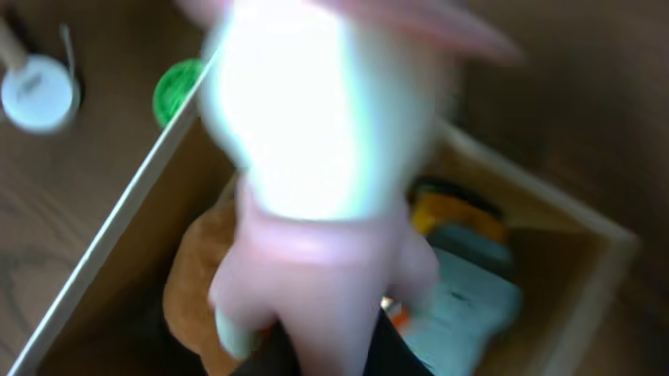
Which one is more in the foreground, the surface at (76, 136) or the surface at (489, 296)?
surface at (489, 296)
Distance of the surface at (208, 153) from the lens? (Unit: millimetres) Digits only.
174
depth check: the surface at (459, 253) vs the surface at (84, 55), which is farther
surface at (84, 55)
Estimate the camera's range to the surface at (185, 137). (Unit: millimetres) Digits only.
141
Given 70 millimetres, is the surface at (562, 268) nearer the camera than that? True or false?
False.
